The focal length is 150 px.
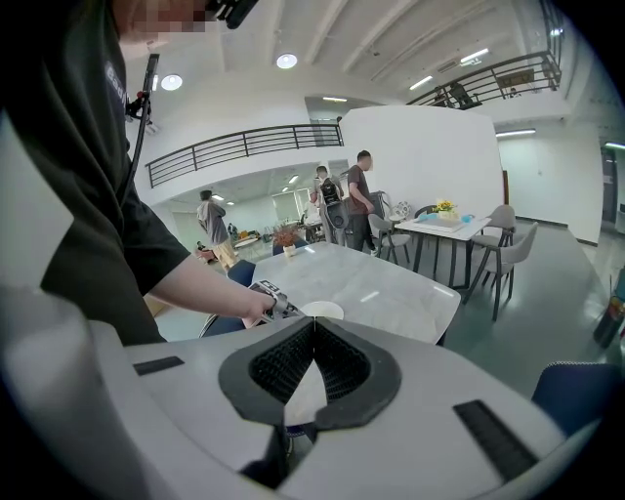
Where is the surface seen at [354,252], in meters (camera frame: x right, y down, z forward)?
(0.251, 0.044, 0.921)

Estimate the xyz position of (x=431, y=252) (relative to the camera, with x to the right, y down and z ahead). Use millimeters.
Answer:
(2017, 119, 2175)

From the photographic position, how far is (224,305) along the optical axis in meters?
0.238

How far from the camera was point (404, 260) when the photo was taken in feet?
7.440

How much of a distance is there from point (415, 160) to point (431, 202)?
0.876 m

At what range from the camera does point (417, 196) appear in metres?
2.529

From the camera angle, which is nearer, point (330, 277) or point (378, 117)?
point (330, 277)

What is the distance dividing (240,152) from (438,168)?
4587 millimetres

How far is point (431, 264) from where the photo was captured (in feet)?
6.210

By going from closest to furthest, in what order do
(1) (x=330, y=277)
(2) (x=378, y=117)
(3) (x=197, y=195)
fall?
(1) (x=330, y=277), (2) (x=378, y=117), (3) (x=197, y=195)

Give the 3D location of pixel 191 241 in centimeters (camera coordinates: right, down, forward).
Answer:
(-477.0, -15.1, 478.9)

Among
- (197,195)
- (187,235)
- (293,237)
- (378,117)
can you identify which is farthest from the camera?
(187,235)

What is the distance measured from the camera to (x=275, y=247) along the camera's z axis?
142.9cm

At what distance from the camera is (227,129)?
3.065 meters

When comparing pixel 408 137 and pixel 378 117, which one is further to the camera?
pixel 378 117

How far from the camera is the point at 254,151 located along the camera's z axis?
11.520 feet

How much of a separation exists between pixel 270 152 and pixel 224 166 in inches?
51.53

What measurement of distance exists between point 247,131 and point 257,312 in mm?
4738

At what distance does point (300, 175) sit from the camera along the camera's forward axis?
5.065 meters

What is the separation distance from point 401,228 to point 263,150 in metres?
4.085

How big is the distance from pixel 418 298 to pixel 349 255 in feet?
1.704

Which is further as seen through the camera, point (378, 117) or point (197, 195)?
point (197, 195)

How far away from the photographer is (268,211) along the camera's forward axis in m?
6.566
